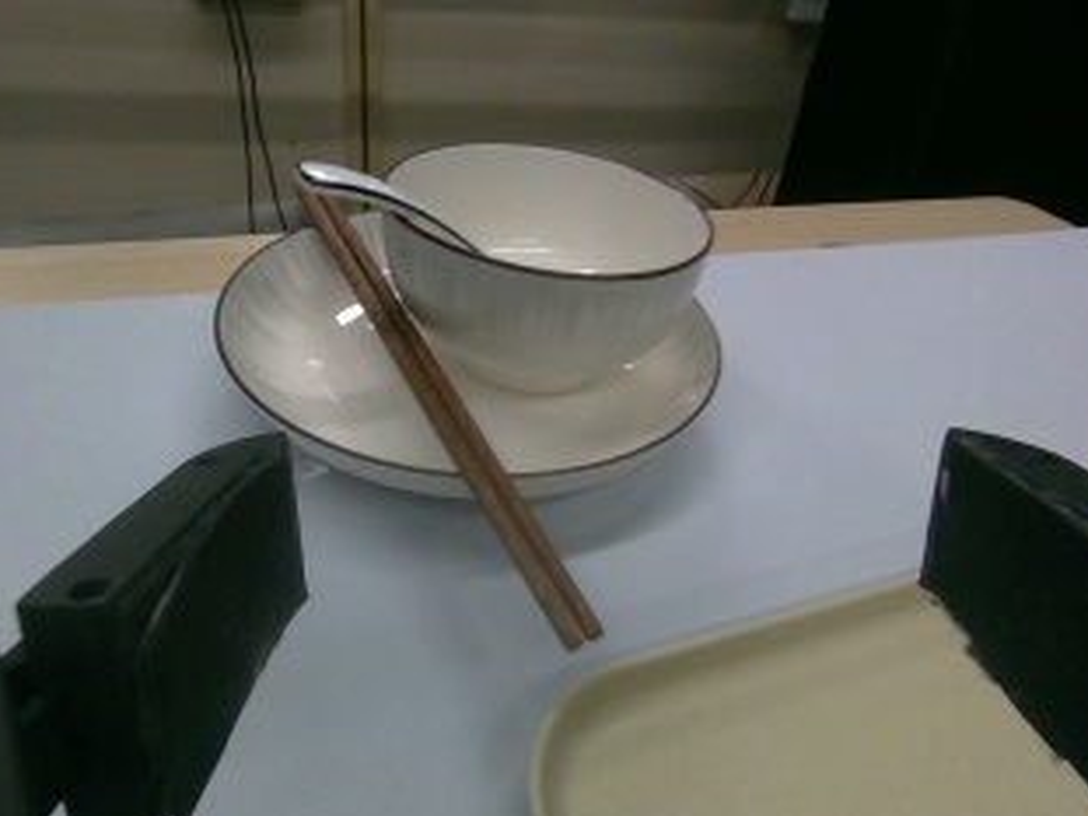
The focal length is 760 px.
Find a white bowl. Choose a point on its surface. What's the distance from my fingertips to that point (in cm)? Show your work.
Where the fingertips would meet: pixel (603, 470), depth ≈ 11.4 cm
White bowl: pixel (550, 306), depth ≈ 22.7 cm
Forward = object depth - fingertip depth = 22.7 - 11.4 = 11.3 cm
Right of the fingertips ≈ -0.6 cm
Down from the fingertips ≈ -4.2 cm
Total distance = √(forward² + right² + down²) = √(11.3² + (-0.6)² + (-4.2)²) = 12.1 cm
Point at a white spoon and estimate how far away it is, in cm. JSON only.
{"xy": [330, 180], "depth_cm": 21.8}
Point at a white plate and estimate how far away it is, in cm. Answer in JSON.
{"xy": [306, 358], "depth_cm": 28.3}
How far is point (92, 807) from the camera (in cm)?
6.3
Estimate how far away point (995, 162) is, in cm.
122.0
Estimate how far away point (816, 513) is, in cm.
26.4
